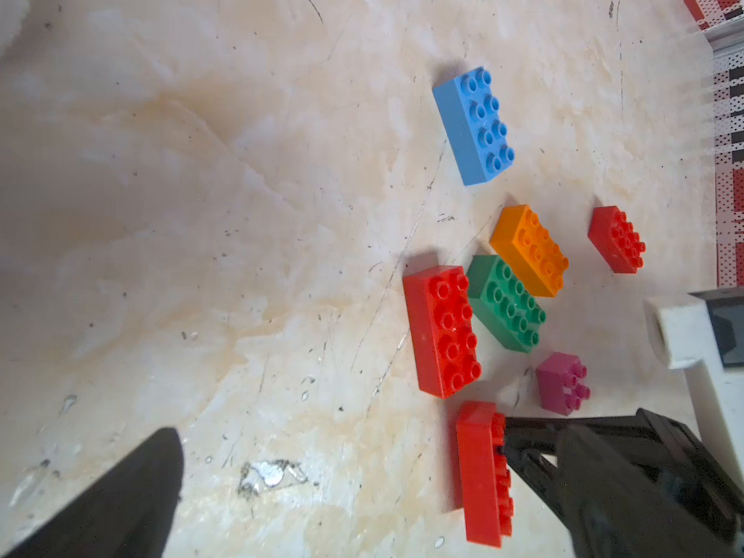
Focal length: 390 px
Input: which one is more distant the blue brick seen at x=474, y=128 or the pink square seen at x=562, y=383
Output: The pink square.
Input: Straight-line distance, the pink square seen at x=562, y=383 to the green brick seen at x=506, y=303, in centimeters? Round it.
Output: Best guess: 9 centimeters.
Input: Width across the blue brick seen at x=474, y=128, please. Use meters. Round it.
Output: I'd put it at 0.04 meters.
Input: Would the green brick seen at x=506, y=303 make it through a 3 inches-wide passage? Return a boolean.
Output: True
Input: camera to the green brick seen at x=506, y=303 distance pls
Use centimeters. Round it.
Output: Approximately 24 centimeters.
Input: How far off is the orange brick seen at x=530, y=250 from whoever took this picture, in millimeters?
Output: About 266 millimeters.
